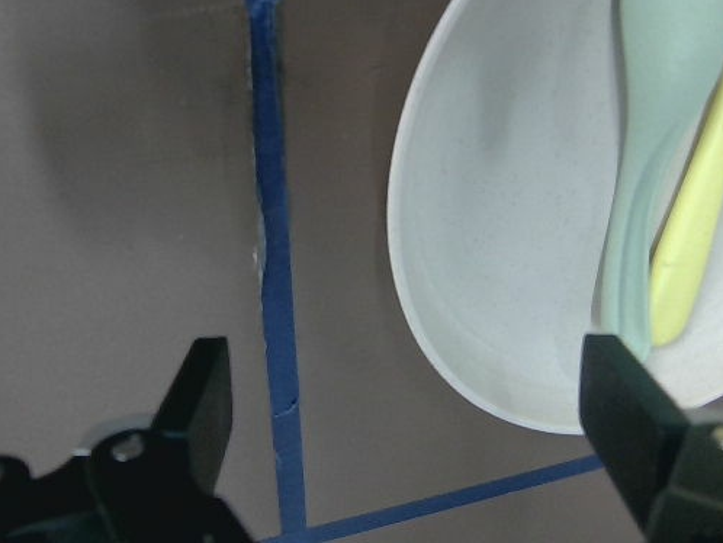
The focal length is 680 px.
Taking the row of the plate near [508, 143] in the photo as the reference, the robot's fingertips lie below it.
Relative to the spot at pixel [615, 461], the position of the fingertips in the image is higher.
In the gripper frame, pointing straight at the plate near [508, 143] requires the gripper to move up.
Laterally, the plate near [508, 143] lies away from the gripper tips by 3.5 centimetres to the right.
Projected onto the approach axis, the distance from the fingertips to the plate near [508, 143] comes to 6.5 centimetres.
